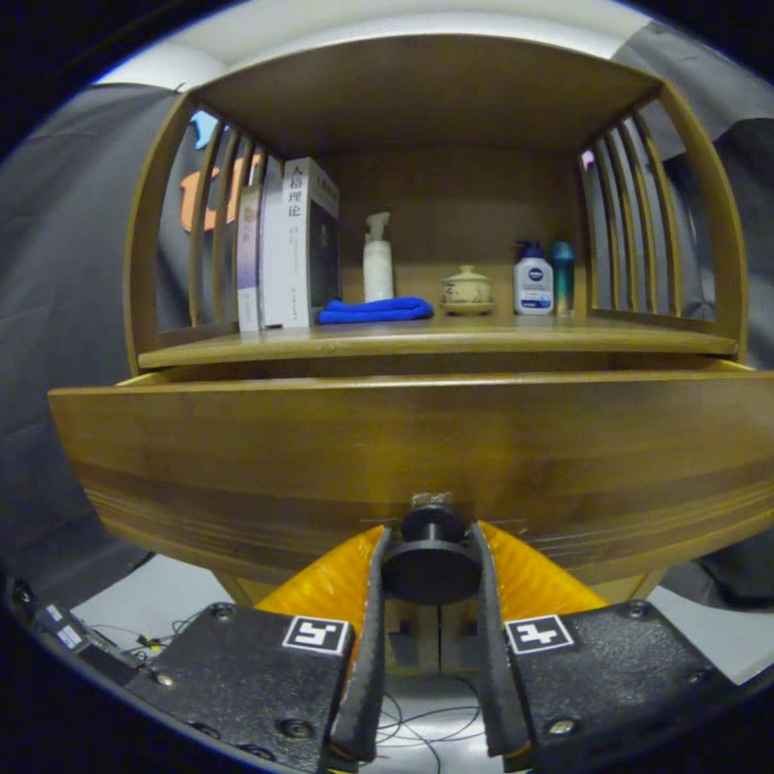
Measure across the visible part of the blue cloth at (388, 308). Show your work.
Actual span ≈ 14.0 cm
Edges: (319, 312), (431, 307)
Apparent span = √((431 - 319)² + (312 - 307)²) = 112 px
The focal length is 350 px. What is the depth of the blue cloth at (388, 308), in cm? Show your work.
Depth = focal length · actual span / apparent span = 350 · 14.0 / 112 = 43.8 cm
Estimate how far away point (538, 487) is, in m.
0.131
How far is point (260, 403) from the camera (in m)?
0.121
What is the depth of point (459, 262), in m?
0.524
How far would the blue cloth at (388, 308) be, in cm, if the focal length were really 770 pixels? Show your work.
Depth = focal length · actual span / apparent span = 770 · 14.0 / 112 = 96.2 cm
